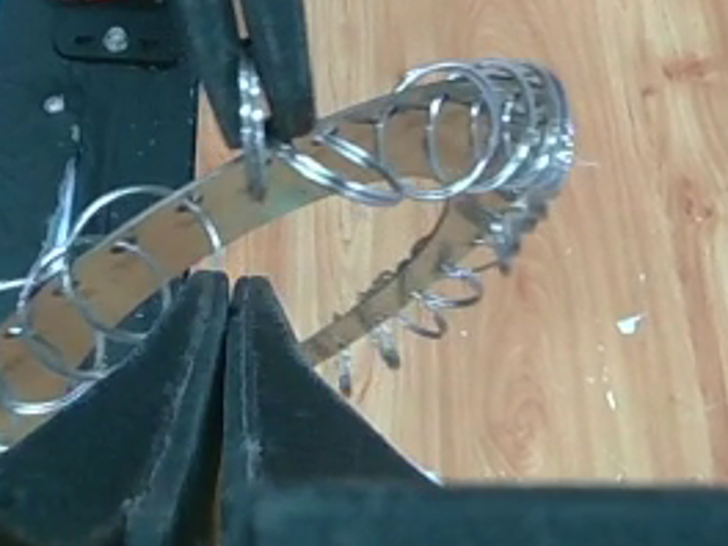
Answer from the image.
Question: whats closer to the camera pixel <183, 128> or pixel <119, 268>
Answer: pixel <119, 268>

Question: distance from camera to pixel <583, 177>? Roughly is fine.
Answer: 0.60 meters

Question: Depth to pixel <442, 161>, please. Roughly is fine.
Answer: 0.15 meters

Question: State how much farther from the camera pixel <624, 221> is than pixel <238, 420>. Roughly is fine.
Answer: 0.50 meters

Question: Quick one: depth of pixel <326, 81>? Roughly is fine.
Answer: 0.60 meters

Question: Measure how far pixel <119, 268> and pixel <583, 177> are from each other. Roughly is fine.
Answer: 0.47 meters

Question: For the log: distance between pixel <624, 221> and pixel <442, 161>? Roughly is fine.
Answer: 0.46 meters

